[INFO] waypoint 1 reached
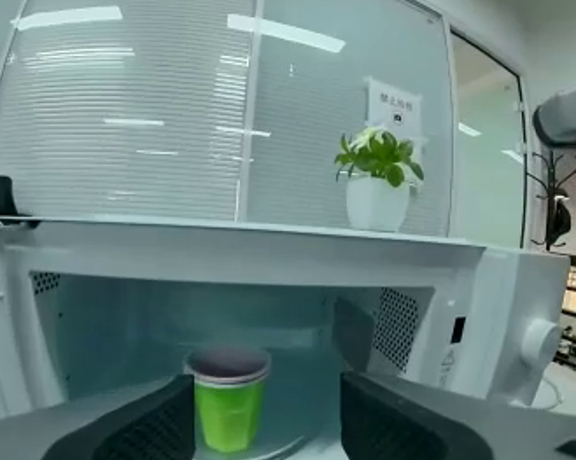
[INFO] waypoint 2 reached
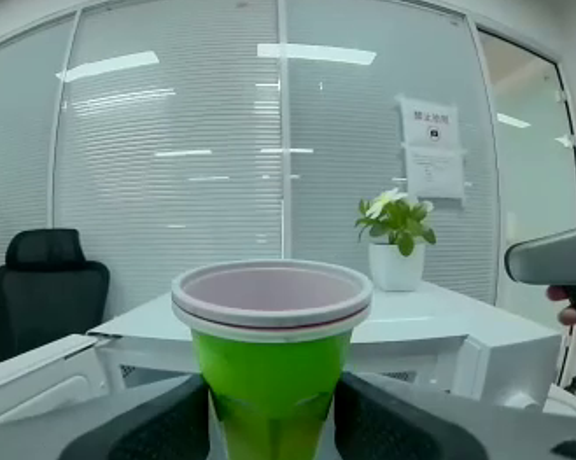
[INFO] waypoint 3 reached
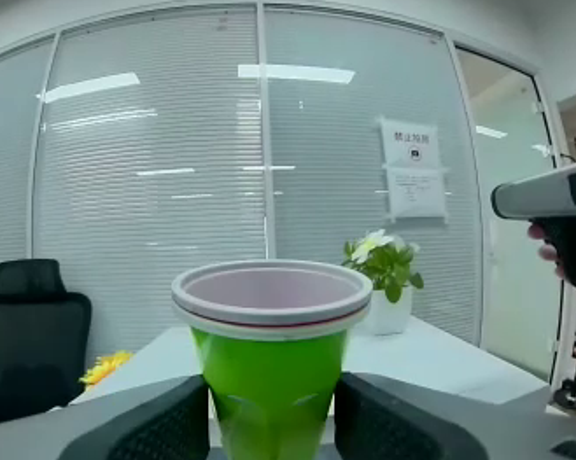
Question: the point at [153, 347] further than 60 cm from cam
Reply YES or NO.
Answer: NO

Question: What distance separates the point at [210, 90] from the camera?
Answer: 110.4 cm

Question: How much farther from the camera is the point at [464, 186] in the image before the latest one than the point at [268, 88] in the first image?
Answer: 16.1 cm

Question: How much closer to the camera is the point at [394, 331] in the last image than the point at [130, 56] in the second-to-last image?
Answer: 69.3 cm

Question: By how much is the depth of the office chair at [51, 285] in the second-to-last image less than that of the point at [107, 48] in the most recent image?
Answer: 19.1 cm

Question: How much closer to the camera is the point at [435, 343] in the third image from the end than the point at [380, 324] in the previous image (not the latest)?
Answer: 5.7 cm

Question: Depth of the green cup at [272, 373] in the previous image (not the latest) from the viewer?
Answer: 7.5 cm

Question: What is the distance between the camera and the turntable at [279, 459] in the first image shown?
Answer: 20.3 cm

